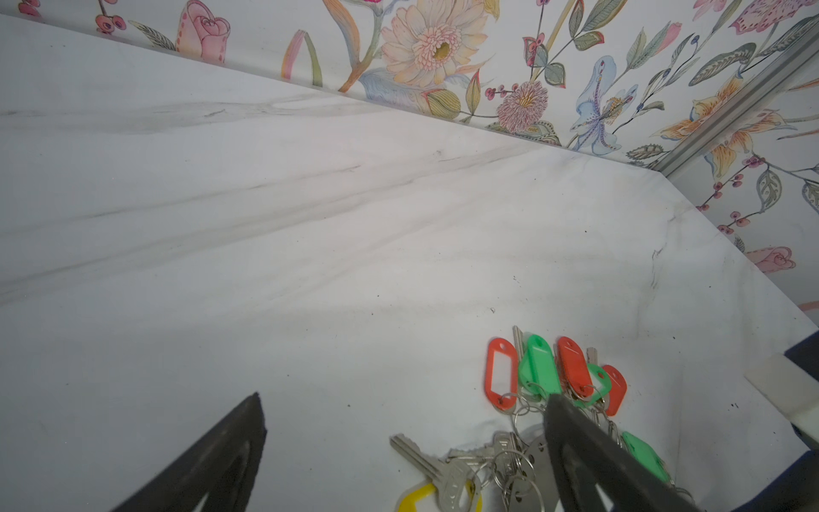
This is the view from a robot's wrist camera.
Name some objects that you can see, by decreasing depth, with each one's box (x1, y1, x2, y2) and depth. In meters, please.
- red key tag: [558, 337, 595, 398]; 0.230 m
- green key tag: [575, 364, 613, 408]; 0.228 m
- red key tag: [602, 365, 627, 416]; 0.228 m
- green key tag: [519, 335, 562, 396]; 0.211 m
- red key tag: [485, 338, 518, 410]; 0.209 m
- silver metal key: [446, 432, 518, 466]; 0.181 m
- silver metal key: [390, 434, 480, 512]; 0.159 m

